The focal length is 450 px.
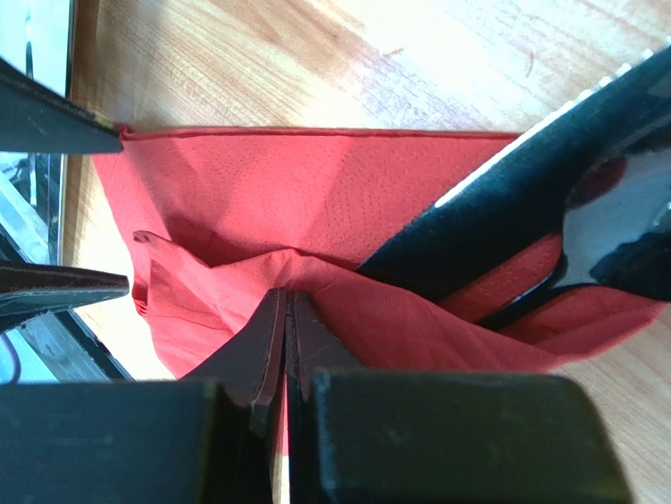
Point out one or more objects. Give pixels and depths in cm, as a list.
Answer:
- paper napkin (265, 200): 13.6 cm
- spoon bowl (659, 215): 8.1 cm

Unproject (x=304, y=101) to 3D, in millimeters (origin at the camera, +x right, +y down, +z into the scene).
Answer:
(-8, -39, 115)

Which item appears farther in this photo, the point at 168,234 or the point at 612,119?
the point at 168,234

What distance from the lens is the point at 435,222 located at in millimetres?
106

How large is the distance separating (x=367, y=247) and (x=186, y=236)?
7.6 centimetres

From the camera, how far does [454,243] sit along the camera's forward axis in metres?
0.106

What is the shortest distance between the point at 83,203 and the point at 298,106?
157 millimetres

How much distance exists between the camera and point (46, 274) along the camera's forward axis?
0.123m

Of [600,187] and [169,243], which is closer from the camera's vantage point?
[600,187]

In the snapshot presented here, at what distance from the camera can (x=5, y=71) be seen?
0.414 feet

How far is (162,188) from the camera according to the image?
16.1 cm

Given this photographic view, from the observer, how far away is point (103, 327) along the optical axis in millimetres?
287

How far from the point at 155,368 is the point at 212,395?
0.837 ft

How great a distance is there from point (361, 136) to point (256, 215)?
0.047 metres

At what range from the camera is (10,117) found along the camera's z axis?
13.8 cm

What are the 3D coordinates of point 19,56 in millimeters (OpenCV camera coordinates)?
(-143, -89, 188)

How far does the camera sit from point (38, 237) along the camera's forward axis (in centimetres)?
27.0

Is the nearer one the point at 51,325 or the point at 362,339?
the point at 362,339
